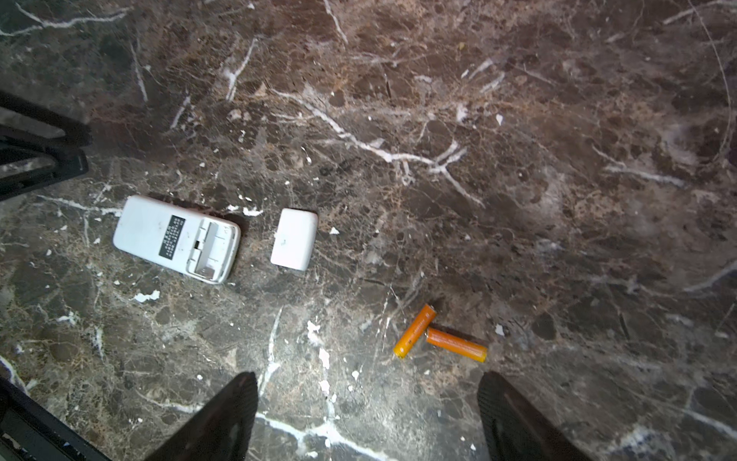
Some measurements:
Query: If a tape measure were stretched from the dark label @ (175, 226) to the orange battery @ (426, 315), which way would it unroll in the image, left or right?
Result: right
Query: Which way, left or right in the camera view, would the orange battery @ (426, 315) need to slide to close the horizontal gap with the dark label @ (175, 226)?
Result: left
